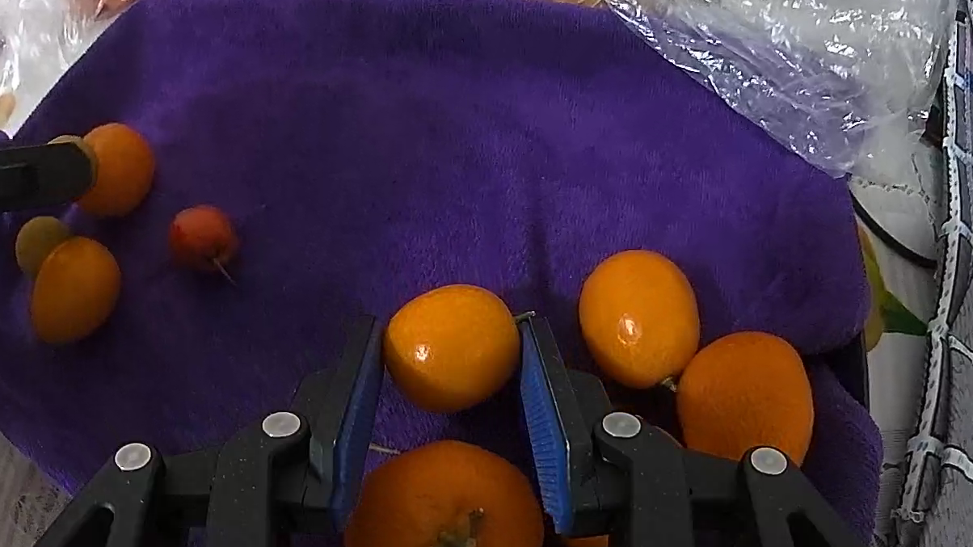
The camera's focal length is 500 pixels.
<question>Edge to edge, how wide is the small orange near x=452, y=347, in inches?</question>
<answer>1.2 in</answer>
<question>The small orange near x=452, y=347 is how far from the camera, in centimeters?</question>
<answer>10.6 cm</answer>
